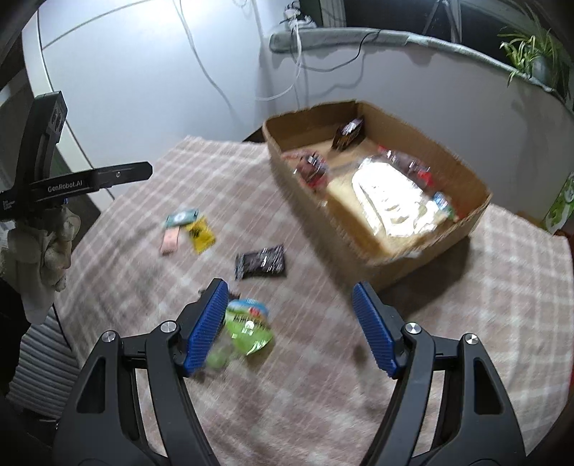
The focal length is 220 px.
As the crow flies, the spot at pixel (442, 151) to the dark wrapped snack near (261, 262) is 23.5 cm.
From the green snack pouch near (247, 331) to the large silvery bag near (387, 200) it is 15.8 cm.
Between the dark wrapped snack near (261, 262) and the cardboard box near (380, 250), the one closer to the camera is the cardboard box.
The spot at pixel (125, 165) sits 16.4 cm from the camera.
A straight line from the cardboard box near (380, 250) to the spot at pixel (415, 146) would be 16.9 cm long.
The large silvery bag near (387, 200) sits deeper in the scene than the green snack pouch near (247, 331), by 3.5 cm.
